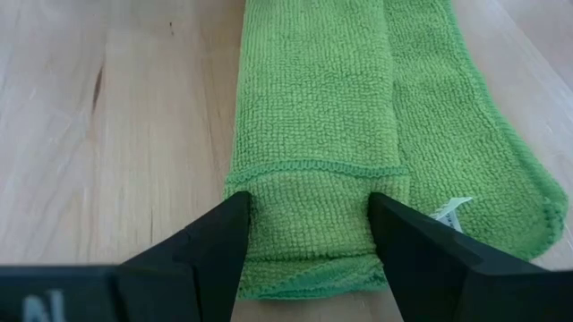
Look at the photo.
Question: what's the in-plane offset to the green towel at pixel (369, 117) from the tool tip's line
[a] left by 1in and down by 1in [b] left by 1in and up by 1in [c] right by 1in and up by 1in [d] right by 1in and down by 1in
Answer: [c]

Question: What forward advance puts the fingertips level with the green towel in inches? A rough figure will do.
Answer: 1in

